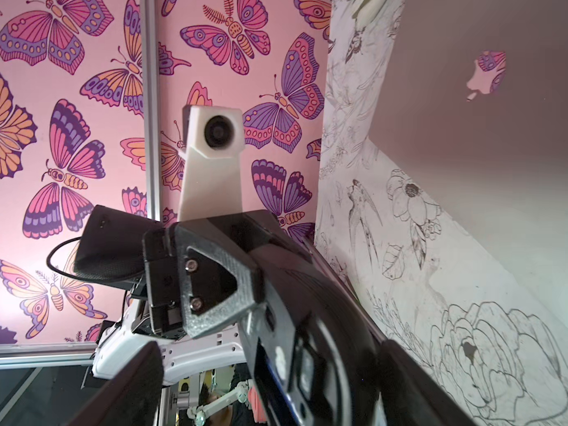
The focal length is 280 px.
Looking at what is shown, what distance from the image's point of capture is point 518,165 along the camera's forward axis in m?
0.210

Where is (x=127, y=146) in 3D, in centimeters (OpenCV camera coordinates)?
(-37.6, -14.9, 63.7)

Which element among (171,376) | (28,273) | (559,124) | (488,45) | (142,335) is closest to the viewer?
(559,124)

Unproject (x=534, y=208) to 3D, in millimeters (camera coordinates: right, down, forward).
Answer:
(171, -4, 200)

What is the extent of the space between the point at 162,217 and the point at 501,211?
65.9 centimetres

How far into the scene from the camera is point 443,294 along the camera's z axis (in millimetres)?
283

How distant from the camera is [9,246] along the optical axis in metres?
0.642

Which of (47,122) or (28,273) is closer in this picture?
(47,122)

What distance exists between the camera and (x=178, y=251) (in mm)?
169

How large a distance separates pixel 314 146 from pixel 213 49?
0.325m

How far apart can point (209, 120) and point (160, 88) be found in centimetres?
54.2

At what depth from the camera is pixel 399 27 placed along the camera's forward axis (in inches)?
12.66

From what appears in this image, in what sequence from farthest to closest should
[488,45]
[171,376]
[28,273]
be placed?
[28,273], [171,376], [488,45]

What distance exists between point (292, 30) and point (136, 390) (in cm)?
72.9

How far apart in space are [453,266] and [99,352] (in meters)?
0.432

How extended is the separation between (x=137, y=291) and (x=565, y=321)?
0.322 meters

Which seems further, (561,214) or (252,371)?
(561,214)

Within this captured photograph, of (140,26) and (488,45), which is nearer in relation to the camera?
(488,45)

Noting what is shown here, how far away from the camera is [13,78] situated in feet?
1.855

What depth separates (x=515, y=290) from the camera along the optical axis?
8.48 inches

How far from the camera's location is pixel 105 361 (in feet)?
1.188

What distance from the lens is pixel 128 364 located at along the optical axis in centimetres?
8.2

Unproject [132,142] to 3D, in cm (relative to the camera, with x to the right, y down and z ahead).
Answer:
(-36.3, -15.9, 63.6)
